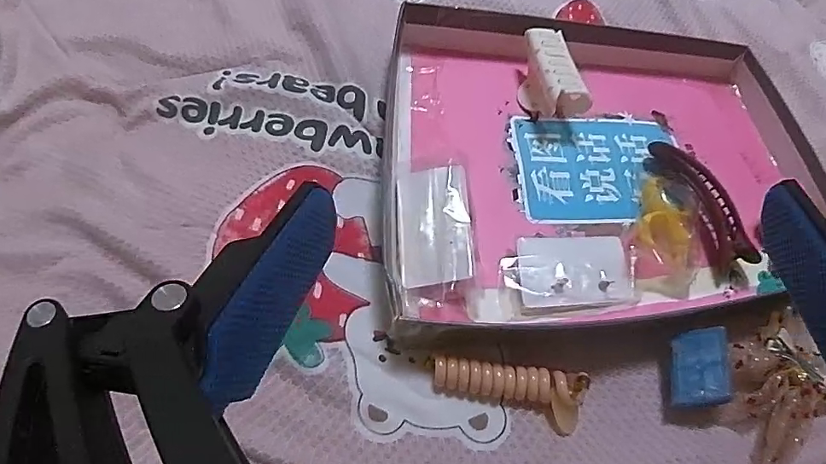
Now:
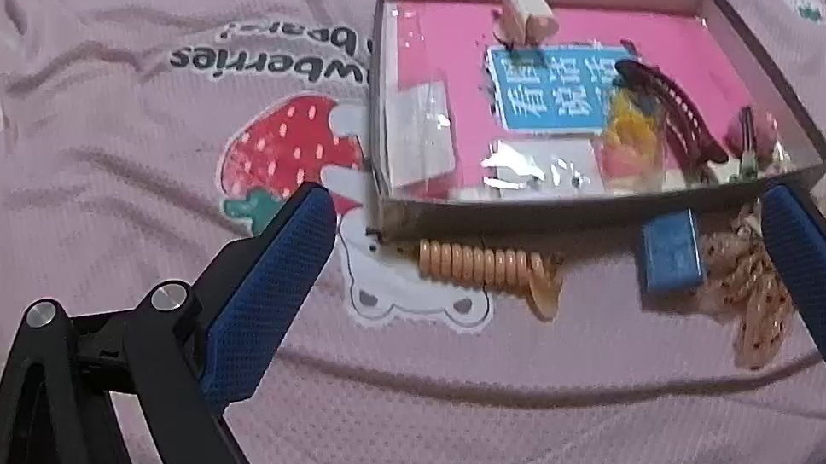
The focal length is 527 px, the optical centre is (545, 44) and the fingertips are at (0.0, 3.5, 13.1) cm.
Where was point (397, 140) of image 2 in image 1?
[410, 233]
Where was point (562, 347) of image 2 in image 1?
[581, 463]
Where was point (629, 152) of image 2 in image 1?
[660, 252]
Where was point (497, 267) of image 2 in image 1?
[517, 384]
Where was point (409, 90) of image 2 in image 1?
[424, 172]
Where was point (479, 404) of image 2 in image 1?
out of view
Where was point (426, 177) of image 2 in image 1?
[442, 281]
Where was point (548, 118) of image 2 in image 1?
[574, 207]
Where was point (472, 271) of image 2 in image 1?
[491, 388]
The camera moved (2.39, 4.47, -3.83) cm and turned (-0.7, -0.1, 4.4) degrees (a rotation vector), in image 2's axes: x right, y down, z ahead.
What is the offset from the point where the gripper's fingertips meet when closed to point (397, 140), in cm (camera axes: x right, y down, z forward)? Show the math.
Match in image 1: (410, 233)
Lens distortion: too large to triangulate
Estimated depth ~ 29.4 cm
Right of the camera ~ -8.6 cm
Down from the camera ~ 5.5 cm
From the fingertips = (right, down, depth) - fingertips = (-8.6, 5.5, 29.4) - (0.0, 3.5, 13.1) = (-8.6, 2.0, 16.3) cm
Between the fingers? no
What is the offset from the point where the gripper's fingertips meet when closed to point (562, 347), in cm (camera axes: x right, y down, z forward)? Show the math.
Match in image 1: (581, 463)
Lens distortion: too large to triangulate
Estimated depth ~ 23.0 cm
Right of the camera ~ 0.9 cm
Down from the camera ~ 15.0 cm
From the fingertips = (right, down, depth) - fingertips = (0.9, 15.0, 23.0) - (0.0, 3.5, 13.1) = (0.9, 11.5, 9.9) cm
Between the fingers? no
